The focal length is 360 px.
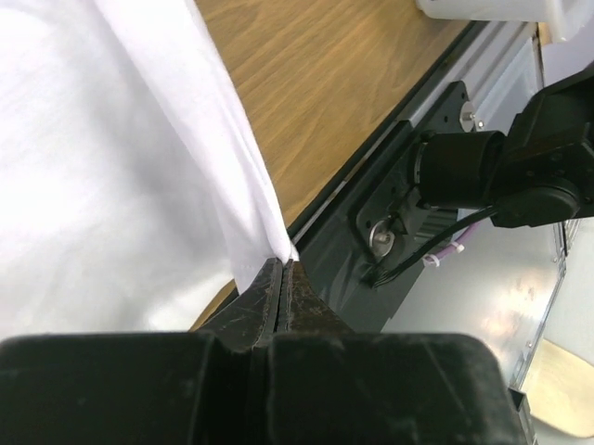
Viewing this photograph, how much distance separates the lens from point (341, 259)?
271 mm

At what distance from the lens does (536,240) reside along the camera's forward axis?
598mm

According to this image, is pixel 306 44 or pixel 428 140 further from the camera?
pixel 428 140

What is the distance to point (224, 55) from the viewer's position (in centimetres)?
18.8

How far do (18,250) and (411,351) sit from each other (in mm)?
154

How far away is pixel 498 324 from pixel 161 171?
530mm

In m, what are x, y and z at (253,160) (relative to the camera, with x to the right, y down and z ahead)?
(-0.018, -0.026, 0.144)

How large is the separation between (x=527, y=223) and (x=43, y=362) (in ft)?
0.912

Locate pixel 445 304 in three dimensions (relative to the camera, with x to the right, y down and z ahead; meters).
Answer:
(0.160, 0.085, 0.398)

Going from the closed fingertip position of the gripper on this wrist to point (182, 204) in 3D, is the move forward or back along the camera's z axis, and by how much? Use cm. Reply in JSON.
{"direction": "forward", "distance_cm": 3.3}

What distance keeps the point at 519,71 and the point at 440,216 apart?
0.252 metres

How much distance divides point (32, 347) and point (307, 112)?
217 millimetres

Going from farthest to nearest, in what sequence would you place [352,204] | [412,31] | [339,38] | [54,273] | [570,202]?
1. [412,31]
2. [352,204]
3. [339,38]
4. [570,202]
5. [54,273]

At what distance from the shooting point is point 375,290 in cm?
30.3

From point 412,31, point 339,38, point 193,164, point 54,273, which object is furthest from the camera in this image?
point 412,31

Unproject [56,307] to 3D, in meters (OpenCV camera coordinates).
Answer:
(-0.097, 0.032, 0.144)

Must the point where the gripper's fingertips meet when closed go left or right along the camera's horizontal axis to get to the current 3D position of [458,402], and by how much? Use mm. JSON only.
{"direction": "right", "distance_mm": 19}

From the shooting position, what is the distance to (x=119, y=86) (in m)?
0.156

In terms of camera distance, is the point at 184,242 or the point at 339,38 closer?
the point at 184,242

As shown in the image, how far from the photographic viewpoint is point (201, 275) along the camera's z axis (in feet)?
0.635

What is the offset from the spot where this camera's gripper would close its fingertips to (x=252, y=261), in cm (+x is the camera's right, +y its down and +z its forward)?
(-1.5, -0.1, 1.2)

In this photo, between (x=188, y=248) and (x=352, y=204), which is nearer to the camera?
(x=188, y=248)

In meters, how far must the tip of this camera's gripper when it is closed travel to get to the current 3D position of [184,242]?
0.064

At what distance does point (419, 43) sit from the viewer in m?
0.305

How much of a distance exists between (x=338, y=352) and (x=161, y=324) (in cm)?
16.7

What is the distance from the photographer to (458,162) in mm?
276

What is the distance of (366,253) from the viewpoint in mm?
286
